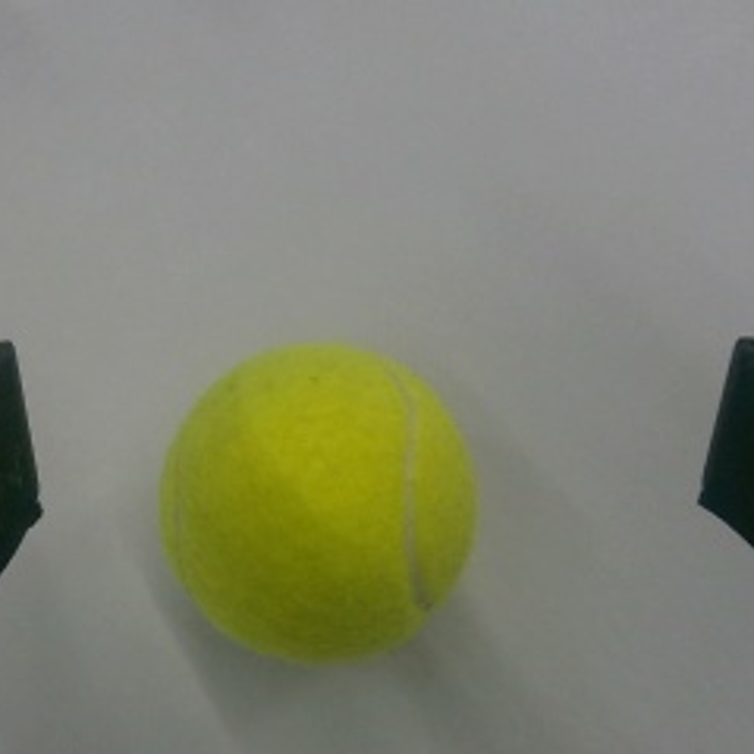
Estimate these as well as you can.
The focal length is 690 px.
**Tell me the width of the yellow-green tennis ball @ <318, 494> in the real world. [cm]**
6.1 centimeters

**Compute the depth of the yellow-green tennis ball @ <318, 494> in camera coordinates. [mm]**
117 millimeters

